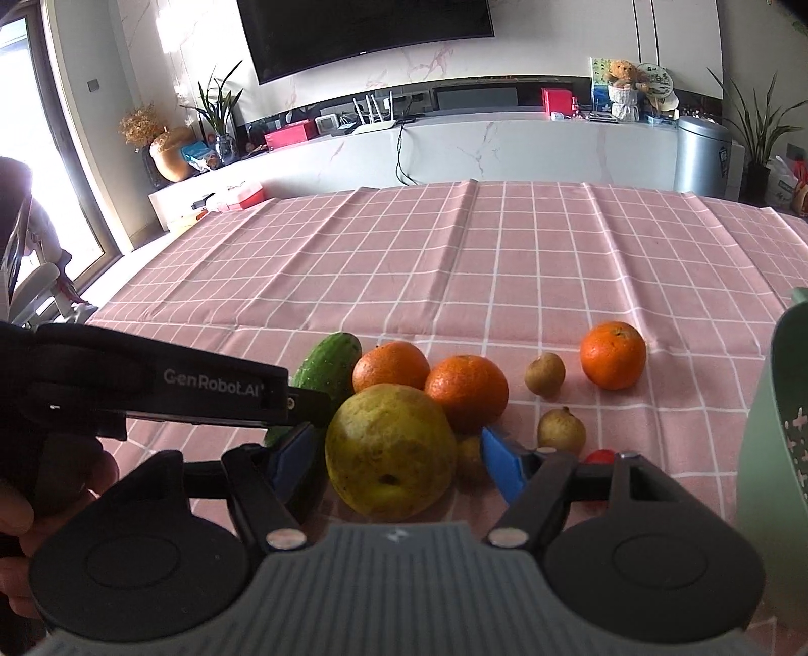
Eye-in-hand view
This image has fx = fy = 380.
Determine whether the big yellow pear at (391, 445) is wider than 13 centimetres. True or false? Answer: false
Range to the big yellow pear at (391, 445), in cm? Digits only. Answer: 14.4
